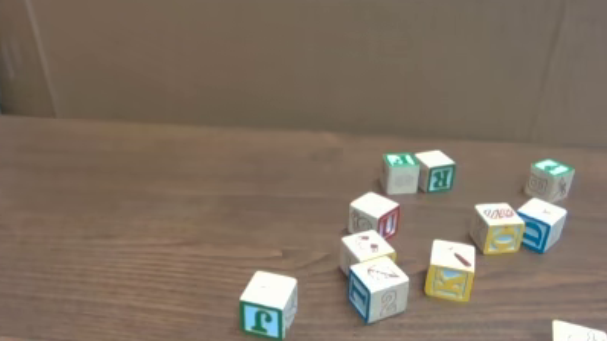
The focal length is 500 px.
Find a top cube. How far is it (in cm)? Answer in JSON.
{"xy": [549, 177], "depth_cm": 45.9}
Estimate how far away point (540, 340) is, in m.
0.323
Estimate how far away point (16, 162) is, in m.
0.557
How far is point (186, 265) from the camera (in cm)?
39.2
